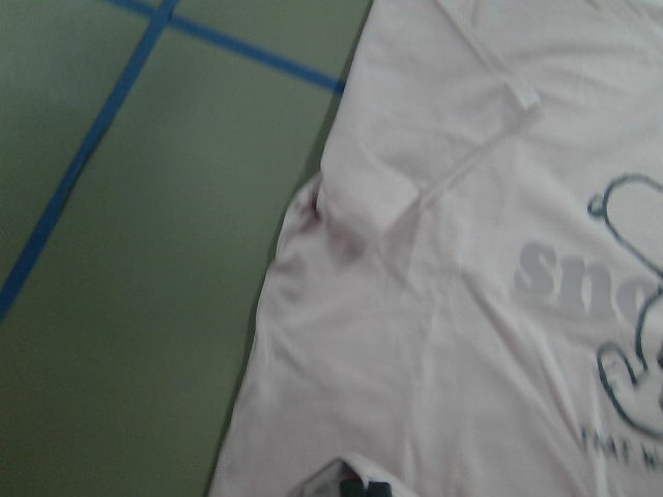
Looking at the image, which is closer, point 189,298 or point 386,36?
point 189,298

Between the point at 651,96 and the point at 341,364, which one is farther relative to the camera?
the point at 651,96

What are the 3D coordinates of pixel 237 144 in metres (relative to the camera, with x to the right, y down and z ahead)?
(-0.059, -0.067, 0.302)

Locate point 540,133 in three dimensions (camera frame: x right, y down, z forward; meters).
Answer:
(0.141, -0.080, 0.327)

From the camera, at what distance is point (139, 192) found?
0.29 m

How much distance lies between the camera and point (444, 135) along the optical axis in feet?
1.04

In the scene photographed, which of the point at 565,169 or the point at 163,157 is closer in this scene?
the point at 163,157

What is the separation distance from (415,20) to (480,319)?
21.0cm

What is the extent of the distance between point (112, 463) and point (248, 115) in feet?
0.71

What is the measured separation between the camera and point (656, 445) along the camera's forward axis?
0.29m

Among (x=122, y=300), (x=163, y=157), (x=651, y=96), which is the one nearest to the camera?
(x=122, y=300)

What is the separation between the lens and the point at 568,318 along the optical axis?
0.979 ft

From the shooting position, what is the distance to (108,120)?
0.967 ft

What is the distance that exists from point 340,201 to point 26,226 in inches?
7.20

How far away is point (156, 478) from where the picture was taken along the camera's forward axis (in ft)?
0.83

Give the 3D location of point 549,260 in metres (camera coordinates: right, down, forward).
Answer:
(0.138, 0.006, 0.306)

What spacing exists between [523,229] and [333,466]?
7.70 inches

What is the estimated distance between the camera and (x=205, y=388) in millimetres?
267

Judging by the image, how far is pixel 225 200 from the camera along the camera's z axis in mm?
292

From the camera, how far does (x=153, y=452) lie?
0.843 ft

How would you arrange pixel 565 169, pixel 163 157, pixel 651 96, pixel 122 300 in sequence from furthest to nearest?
pixel 651 96, pixel 565 169, pixel 163 157, pixel 122 300

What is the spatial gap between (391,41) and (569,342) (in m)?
0.23

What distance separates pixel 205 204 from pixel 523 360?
0.699 feet
